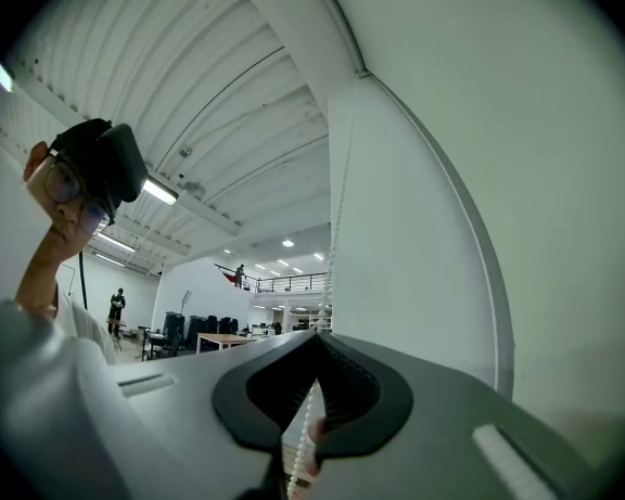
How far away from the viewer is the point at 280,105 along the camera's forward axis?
916 mm

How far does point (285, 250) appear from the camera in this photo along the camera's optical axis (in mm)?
3938

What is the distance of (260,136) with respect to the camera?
3.722ft

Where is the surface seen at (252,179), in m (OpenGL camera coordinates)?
(-0.615, 0.717, -1.553)

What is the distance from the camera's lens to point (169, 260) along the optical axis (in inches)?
129.71

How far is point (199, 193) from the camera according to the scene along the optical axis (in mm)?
1256

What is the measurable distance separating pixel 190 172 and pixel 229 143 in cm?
62.6

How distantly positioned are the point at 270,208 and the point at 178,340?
303.0cm

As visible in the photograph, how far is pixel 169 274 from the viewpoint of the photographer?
3.437 metres

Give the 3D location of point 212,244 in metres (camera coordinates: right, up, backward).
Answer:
(-1.693, 0.099, -2.539)

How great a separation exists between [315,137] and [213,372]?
56.76 inches

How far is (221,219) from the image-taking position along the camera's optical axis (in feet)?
6.837

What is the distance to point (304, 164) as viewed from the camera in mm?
1383

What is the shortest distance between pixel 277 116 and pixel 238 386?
140.7 centimetres

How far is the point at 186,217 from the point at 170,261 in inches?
80.87

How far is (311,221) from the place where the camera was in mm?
1773

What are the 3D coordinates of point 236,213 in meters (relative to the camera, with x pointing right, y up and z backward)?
(-1.022, 0.494, -2.066)

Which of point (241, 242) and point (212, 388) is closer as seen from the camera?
point (212, 388)

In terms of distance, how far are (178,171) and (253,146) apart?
93.1 cm
